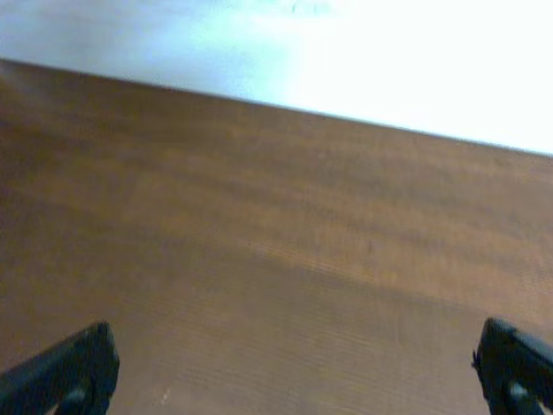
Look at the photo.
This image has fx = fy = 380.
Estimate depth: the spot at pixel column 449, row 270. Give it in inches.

11.6 inches from the camera.

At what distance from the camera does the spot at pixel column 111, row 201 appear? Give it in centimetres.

Around 36.5 centimetres.

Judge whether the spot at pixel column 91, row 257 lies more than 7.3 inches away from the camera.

yes

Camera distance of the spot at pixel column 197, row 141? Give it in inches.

About 14.8 inches from the camera.

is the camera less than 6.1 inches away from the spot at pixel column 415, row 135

no

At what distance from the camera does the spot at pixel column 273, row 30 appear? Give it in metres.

The depth is 0.299 metres.

